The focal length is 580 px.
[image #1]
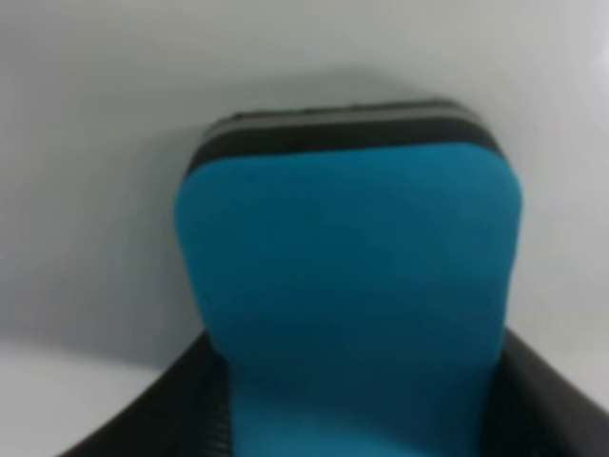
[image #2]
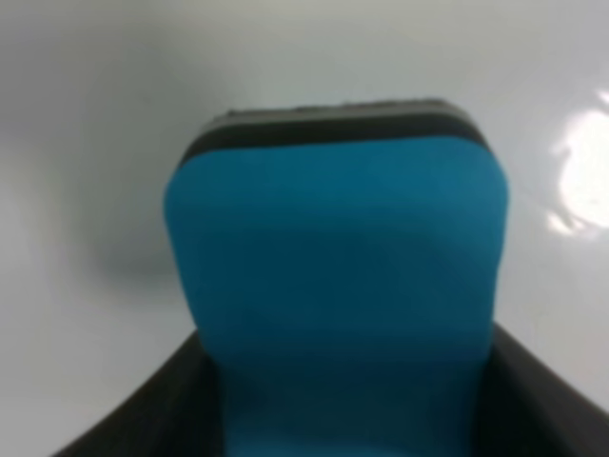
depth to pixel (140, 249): 0.190 meters
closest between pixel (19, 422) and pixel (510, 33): Pixel (510, 33)
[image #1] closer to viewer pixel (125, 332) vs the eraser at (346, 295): The eraser at (346, 295)
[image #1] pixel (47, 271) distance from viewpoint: 0.116 meters
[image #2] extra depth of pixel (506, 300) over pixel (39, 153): 0.033 meters
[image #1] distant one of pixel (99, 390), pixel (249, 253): Pixel (99, 390)
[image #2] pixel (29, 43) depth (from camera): 0.161 meters
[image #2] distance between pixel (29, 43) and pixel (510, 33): 0.136 meters
